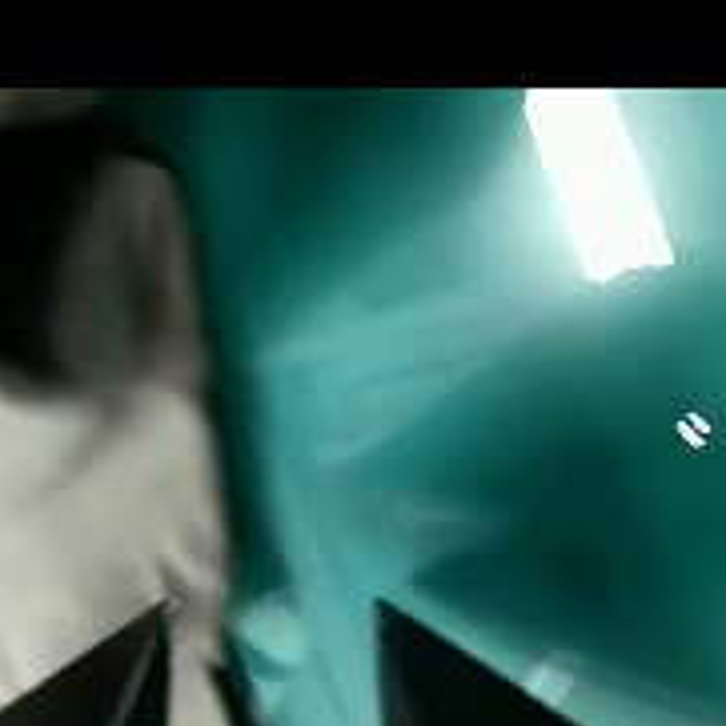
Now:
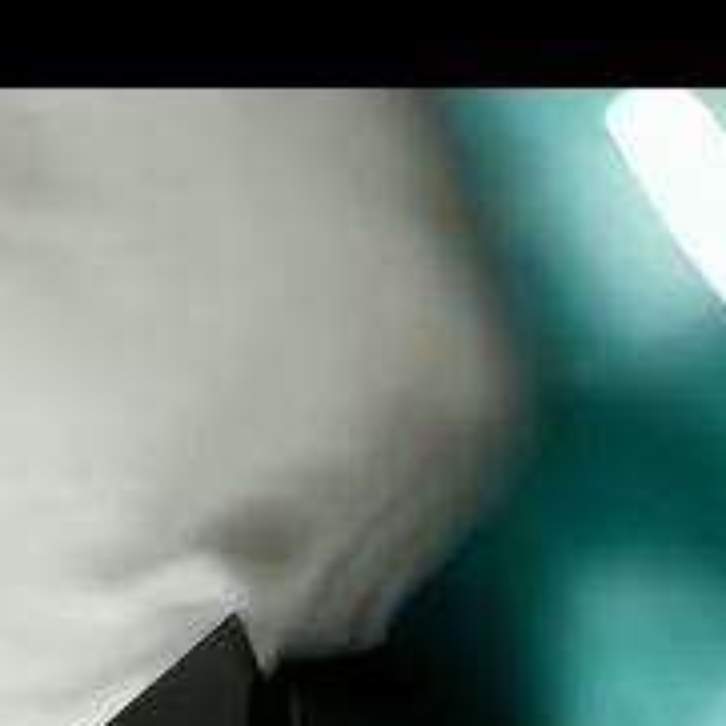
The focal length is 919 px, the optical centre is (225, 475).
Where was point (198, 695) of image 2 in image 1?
on the gripper
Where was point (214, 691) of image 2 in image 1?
on the gripper
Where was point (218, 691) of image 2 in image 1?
on the gripper
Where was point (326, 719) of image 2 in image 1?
on the gripper
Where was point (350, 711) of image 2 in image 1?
on the gripper
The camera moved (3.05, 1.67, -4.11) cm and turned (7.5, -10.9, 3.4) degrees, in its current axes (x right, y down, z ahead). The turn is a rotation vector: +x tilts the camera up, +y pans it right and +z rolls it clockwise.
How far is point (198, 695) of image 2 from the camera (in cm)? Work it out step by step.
In image 1: it moves with the camera, so can't triangulate
Depth by eye ≈ 14.7 cm
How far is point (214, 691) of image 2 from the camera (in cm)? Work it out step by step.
In image 1: it moves with the camera, so can't triangulate
Depth by eye ≈ 14.8 cm
